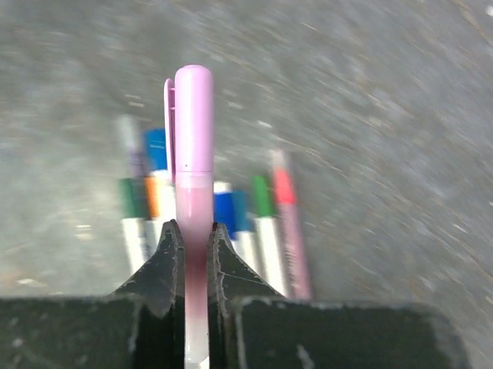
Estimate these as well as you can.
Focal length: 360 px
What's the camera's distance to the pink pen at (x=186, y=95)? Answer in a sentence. Its depth is about 13.4 cm.
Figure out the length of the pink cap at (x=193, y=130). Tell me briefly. Around 4.0 cm long.
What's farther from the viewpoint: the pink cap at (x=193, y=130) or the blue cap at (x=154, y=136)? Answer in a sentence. That's the blue cap.
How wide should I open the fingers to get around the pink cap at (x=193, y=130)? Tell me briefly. Something like 1.4 cm.
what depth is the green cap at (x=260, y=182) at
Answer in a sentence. I'd estimate 25.8 cm.
